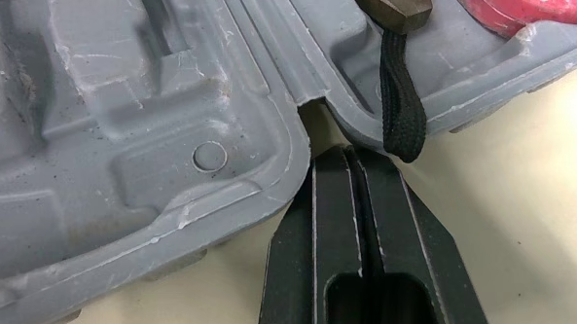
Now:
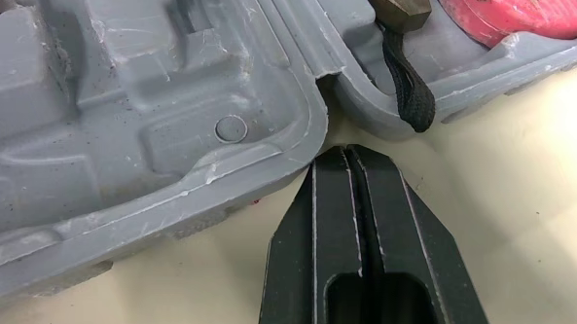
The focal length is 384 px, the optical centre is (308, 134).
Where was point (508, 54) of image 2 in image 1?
[522, 50]
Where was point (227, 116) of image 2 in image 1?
[205, 142]
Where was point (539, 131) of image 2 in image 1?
[568, 130]
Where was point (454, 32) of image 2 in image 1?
[464, 24]
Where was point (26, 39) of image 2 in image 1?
out of view
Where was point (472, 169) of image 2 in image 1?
[488, 181]
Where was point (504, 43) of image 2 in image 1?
[519, 37]
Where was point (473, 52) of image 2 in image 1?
[488, 45]
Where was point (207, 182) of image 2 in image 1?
[179, 227]
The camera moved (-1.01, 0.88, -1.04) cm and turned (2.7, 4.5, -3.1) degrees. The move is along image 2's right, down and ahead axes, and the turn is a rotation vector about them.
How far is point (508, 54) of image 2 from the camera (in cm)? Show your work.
Match in image 1: (522, 50)
Lens distortion: small
Corrected for the turn = (522, 50) rotated by (-2.7, -4.5, 3.1) degrees = (486, 82)
Disparity in y = 82 - 54 = 28 px
Pixels from centre = 82 - 134 = -52 px
Depth = (focal length * move down - pixels from centre * move ahead) / disparity = (384 * 0.88 - (-52) * (-1.04)) / 28 = (337.92 - 54.08) / 28 = 283.84 / 28 = 10.1 cm
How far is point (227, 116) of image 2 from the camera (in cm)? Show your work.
Match in image 1: (205, 142)
Lens distortion: small
Corrected for the turn = (205, 142) rotated by (-2.7, -4.5, 3.1) degrees = (171, 154)
Disparity in x = 171 - 227 = -56 px
Pixels from centre = 171 - 308 = -137 px
Depth = (focal length * move right - pixels from centre * move ahead) / disparity = (384 * (-1.01) - (-137) * (-1.04)) / (-56) = (-387.84 - 142.48) / (-56) = -530.32 / (-56) = 9.5 cm
